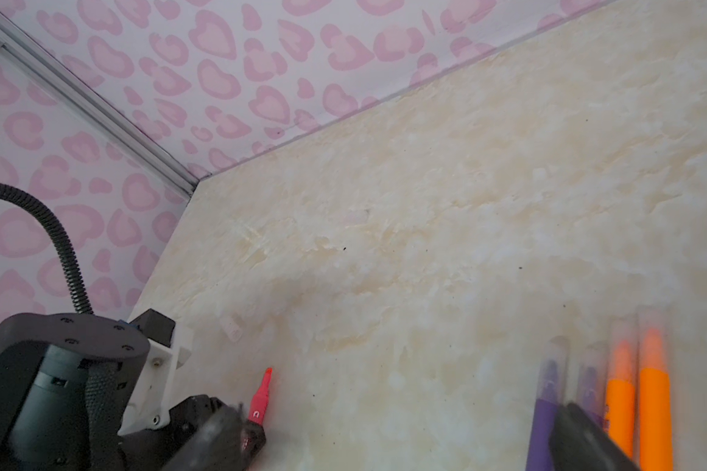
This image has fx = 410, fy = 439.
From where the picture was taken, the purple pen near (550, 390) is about 0.276 m away.
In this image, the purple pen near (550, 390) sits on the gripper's right.
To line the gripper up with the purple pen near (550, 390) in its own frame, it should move 0.108 m to the right and 0.146 m down.
